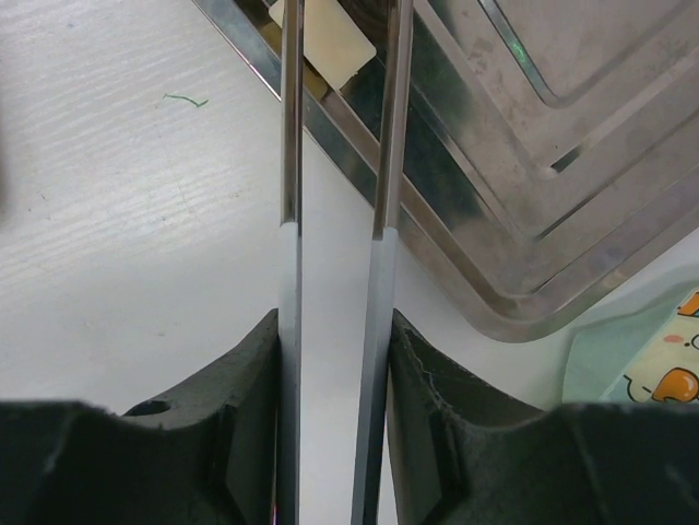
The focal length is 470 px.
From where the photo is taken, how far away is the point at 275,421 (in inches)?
4.55

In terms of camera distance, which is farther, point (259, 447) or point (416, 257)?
point (416, 257)

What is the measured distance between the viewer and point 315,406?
244 mm

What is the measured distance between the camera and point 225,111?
18.8 centimetres

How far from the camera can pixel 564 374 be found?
0.257 metres

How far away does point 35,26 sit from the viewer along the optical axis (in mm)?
169

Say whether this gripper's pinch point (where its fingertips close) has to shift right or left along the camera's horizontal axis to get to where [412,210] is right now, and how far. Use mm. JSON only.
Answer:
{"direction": "right", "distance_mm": 32}

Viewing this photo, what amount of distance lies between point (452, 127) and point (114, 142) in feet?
0.456

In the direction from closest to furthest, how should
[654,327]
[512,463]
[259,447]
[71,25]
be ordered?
1. [512,463]
2. [259,447]
3. [71,25]
4. [654,327]

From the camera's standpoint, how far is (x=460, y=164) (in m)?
0.207

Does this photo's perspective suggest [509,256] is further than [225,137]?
Yes

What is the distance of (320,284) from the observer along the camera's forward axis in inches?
8.68

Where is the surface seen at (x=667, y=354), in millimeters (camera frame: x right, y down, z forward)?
(174, 51, 260)

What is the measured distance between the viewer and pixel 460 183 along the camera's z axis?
8.27 inches

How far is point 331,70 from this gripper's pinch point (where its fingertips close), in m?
0.091

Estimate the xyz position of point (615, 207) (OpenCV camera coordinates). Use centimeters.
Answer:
(12.6, -2.6, 22.5)

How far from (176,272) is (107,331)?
0.044m

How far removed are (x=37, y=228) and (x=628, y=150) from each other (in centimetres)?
26.1

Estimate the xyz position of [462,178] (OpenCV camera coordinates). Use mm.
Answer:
(50, -37, 209)

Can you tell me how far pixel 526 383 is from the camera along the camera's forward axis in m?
0.256

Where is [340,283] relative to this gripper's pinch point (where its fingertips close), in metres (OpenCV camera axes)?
(0.000, -0.007, 0.072)

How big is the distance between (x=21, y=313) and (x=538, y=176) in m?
0.240

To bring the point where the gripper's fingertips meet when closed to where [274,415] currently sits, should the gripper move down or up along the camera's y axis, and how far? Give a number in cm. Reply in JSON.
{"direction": "down", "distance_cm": 2.0}

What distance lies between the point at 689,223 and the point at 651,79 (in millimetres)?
70

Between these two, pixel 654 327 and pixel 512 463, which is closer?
pixel 512 463

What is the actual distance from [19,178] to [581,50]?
9.29 inches

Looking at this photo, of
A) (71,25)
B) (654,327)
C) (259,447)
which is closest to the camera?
(259,447)
